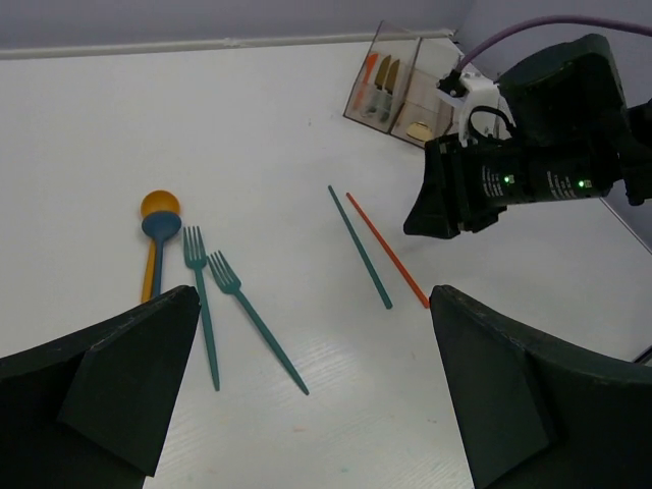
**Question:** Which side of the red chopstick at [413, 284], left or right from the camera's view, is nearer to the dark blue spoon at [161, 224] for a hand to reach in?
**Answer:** left

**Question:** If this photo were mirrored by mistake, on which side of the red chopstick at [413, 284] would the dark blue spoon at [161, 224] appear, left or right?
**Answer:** right

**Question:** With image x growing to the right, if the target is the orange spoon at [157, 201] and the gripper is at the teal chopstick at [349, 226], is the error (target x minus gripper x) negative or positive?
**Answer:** negative

